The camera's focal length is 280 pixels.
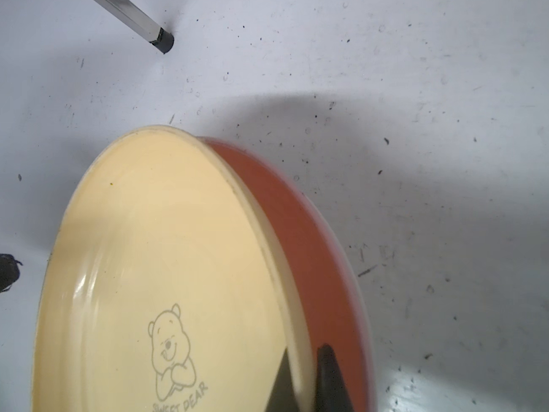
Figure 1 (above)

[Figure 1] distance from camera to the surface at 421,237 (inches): 5.4
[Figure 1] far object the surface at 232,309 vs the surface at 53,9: surface at 53,9
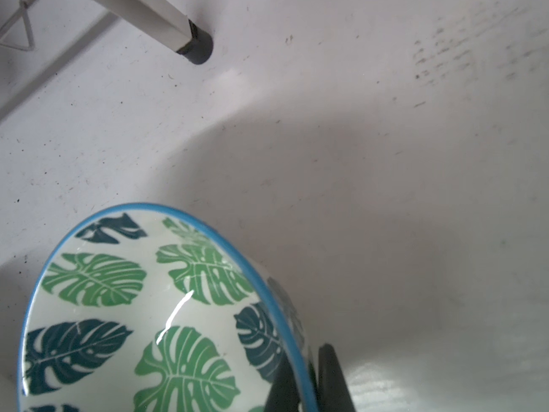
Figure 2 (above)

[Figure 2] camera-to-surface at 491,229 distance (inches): 3.6
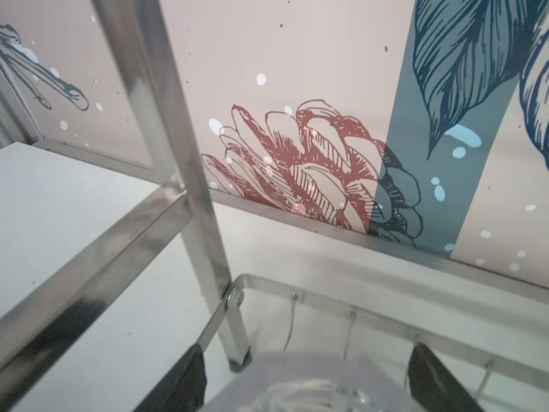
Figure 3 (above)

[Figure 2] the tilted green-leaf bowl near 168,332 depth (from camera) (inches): 5.5
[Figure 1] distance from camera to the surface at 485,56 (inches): 5.1
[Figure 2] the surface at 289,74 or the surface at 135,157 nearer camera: surface at 289,74
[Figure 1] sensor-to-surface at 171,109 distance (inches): 9.5
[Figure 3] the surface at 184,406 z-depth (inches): 3.2
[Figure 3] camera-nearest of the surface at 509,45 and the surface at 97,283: surface at 97,283
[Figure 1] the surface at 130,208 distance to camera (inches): 6.9
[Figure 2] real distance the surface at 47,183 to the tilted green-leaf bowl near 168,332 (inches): 5.6
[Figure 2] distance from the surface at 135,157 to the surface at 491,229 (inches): 7.0
